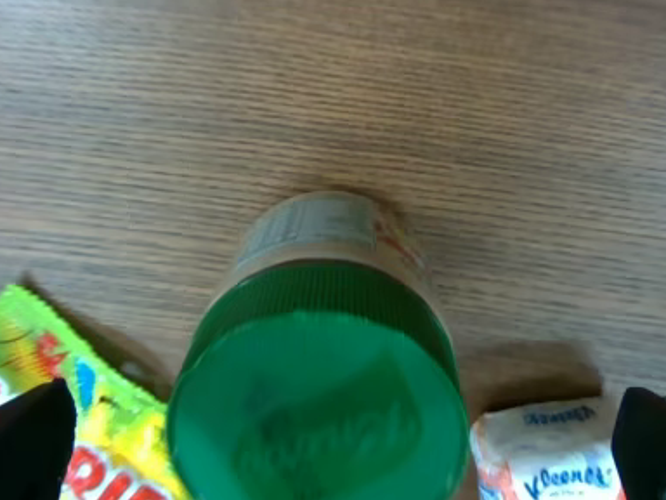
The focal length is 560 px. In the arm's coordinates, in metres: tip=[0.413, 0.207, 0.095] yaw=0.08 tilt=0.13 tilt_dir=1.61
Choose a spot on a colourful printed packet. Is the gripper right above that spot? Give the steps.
Colourful printed packet: at (19, 348)
Where the gripper would land: (342, 346)
Error right in the picture: about -0.117 m
Error up in the picture: about -0.048 m
Picture right, in the arm's axes = (cos(yaw), sin(yaw)) = (cos(0.08), sin(0.08)) = (0.997, 0.080)
Picture up, in the arm's axes = (-sin(yaw), cos(yaw)) = (-0.080, 0.997)
Move = error right * picture right + error up * picture up = -0.117 * (0.997, 0.080) + (-0.048) * (-0.080, 0.997) = (-0.113, -0.057) m
New position = tip + move = (0.413, 0.207) + (-0.113, -0.057) = (0.300, 0.150) m
Length of the move = sqrt((-0.113)^2 + (-0.057)^2) = 0.127 m
Lined up (within 0.02 m)? 0.127 >= 0.02, so no
